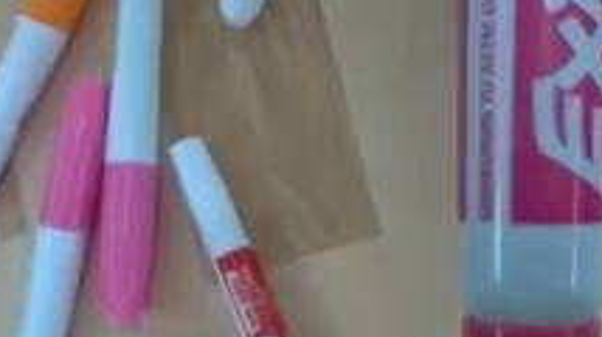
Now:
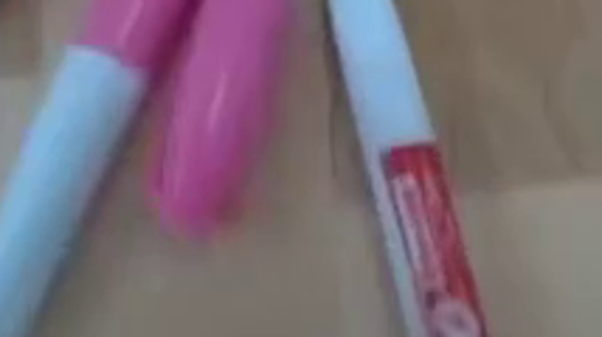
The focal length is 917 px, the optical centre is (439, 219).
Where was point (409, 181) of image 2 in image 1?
[234, 273]
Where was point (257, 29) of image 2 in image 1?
[137, 198]
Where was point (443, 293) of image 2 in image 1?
[261, 333]
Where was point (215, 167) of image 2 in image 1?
[131, 283]
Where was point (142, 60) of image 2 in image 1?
[80, 225]
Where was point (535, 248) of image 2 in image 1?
[319, 293]
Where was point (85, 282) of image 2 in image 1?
out of view
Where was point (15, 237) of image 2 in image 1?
out of view
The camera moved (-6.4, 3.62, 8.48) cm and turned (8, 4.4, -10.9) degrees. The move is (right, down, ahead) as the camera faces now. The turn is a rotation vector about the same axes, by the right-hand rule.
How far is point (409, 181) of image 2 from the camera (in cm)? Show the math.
Same point in image 1: (234, 273)
Lens distortion: small
Corrected for the turn = (234, 273) rotated by (-8, -4.4, 10.9) degrees = (136, 357)
Parallax in x = 136 - 409 = -273 px
Pixels from centre = 136 - 439 = -303 px
Depth = (focal length * move right - pixels from centre * move ahead) / parallax = (917 * (-6.4) - (-303) * 8.48) / (-273) = (-5868.8 - (-2569.44)) / (-273) = -3299.36 / (-273) = 12.1 cm
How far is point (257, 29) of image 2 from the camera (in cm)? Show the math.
Same point in image 1: (137, 198)
Lens distortion: small
Corrected for the turn = (137, 198) rotated by (-8, -4.4, 10.9) degrees = (54, 261)
Parallax in y = 261 - 29 = 232 px
Pixels from centre = 261 - 219 = 42 px
Depth = (focal length * move down - pixels from centre * move ahead) / parallax = (917 * 3.62 - 42 * 8.48) / 232 = (3319.54 - 356.16) / 232 = 2963.38 / 232 = 12.8 cm
